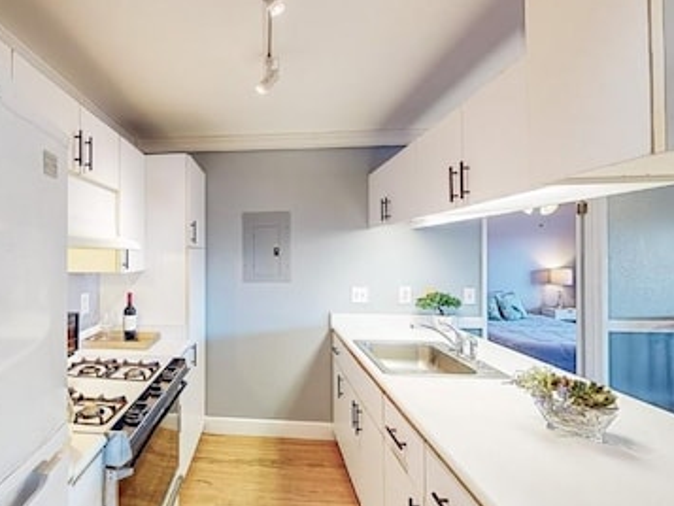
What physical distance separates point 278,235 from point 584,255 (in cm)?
213

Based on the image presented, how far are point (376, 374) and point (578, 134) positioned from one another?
4.16 ft

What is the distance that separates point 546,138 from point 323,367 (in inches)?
106

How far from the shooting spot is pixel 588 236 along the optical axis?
2575 mm

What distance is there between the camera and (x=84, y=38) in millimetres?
2003

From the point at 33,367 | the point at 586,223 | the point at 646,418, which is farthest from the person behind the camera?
the point at 586,223

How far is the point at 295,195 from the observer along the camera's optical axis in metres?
3.52

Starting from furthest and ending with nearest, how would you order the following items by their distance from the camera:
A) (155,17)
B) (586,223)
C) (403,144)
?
(403,144), (586,223), (155,17)

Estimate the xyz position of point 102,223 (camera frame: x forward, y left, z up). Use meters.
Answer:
(2.30, 1.17, 0.15)

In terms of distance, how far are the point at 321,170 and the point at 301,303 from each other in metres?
1.04

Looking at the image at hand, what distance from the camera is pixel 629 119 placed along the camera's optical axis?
921mm

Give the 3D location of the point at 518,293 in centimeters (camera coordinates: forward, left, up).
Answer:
(483, -198, -44)

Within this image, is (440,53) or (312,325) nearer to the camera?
(440,53)

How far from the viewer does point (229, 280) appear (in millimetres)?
3562

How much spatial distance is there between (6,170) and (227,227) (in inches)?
113

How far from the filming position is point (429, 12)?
1789mm

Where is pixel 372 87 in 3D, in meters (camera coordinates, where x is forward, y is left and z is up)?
(2.57, -0.21, 0.94)

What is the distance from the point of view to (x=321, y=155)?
11.5 ft

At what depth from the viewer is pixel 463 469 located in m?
1.07

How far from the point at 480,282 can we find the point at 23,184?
3.05 meters

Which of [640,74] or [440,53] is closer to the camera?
[640,74]

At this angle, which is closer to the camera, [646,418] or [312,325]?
[646,418]

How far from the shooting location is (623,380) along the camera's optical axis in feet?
8.41
